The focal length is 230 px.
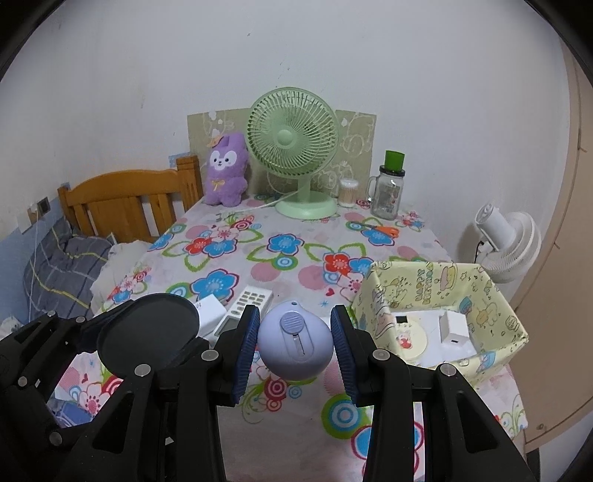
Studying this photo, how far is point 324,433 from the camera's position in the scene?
7.27 inches

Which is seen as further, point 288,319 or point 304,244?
point 304,244

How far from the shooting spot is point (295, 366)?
0.100m

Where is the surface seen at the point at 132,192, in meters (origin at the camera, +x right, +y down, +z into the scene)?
(-0.639, -0.242, 0.709)

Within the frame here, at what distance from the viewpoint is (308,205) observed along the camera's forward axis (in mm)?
596

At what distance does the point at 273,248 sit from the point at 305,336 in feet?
1.199

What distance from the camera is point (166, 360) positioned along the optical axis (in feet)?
0.338

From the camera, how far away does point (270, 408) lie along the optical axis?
0.209 metres

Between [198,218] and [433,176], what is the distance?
747mm

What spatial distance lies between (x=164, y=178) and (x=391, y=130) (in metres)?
0.767

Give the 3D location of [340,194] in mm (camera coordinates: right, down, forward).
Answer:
(133, -173, 645)

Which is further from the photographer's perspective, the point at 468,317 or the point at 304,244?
the point at 304,244

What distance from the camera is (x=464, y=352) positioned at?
240mm

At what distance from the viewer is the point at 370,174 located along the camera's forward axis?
664 millimetres

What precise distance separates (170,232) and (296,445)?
0.532 m

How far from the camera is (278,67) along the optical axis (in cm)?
49.8

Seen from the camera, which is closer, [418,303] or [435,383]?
[435,383]
